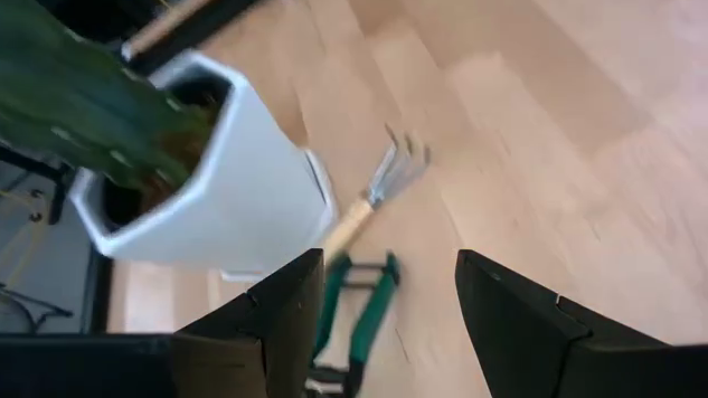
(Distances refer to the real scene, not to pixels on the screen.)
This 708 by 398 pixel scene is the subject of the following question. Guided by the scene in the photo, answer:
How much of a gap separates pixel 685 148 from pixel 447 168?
0.14 meters

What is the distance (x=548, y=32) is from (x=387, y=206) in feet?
0.63

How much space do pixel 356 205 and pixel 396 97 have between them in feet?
0.37

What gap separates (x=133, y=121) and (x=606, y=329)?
0.715 feet

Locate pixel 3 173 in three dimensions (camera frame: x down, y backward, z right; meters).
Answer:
(-0.206, -2.963, -2.878)

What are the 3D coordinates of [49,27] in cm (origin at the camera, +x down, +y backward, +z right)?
(-7.6, -16.0, -13.5)

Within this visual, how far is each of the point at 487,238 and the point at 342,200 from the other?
0.410 ft

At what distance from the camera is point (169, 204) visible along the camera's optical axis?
0.631ft

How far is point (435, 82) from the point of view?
0.32 m

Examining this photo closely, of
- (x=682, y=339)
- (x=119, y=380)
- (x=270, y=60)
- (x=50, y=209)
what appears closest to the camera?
(x=119, y=380)

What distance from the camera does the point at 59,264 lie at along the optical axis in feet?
6.80

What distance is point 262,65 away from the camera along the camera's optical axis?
1.502 ft

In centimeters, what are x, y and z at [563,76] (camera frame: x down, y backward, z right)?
(-9.2, -27.0, 15.8)

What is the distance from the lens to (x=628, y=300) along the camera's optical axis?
0.20 m

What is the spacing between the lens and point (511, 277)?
0.08 meters

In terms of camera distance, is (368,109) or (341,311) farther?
(368,109)

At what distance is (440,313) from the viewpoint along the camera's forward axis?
244 millimetres

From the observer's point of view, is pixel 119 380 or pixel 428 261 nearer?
pixel 119 380

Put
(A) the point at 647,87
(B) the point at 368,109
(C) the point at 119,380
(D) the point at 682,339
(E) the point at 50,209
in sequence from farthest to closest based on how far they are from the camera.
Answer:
1. (E) the point at 50,209
2. (B) the point at 368,109
3. (A) the point at 647,87
4. (D) the point at 682,339
5. (C) the point at 119,380

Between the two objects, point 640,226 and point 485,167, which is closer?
point 640,226

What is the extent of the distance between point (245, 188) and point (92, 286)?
0.32m

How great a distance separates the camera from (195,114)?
0.725 feet

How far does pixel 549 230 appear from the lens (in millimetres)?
234
